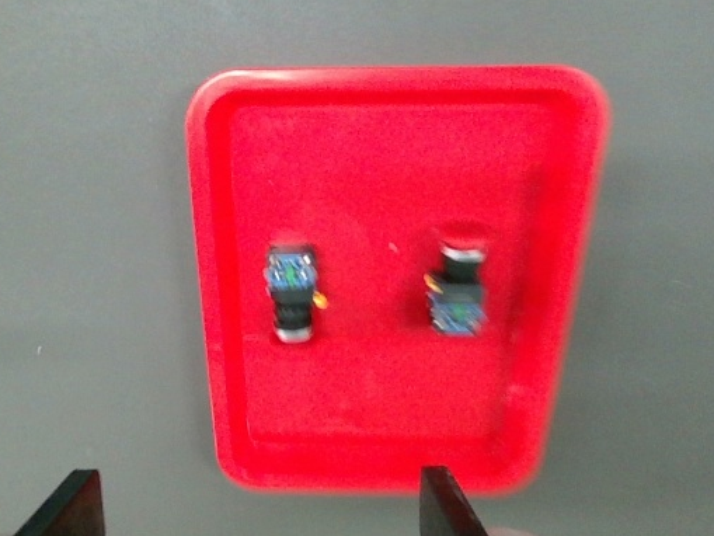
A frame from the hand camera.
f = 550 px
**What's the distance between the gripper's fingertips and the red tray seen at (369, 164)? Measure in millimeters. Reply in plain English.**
272 millimetres.

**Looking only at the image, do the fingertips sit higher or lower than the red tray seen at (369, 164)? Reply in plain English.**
In the image, the fingertips appear lower than the red tray seen at (369, 164).

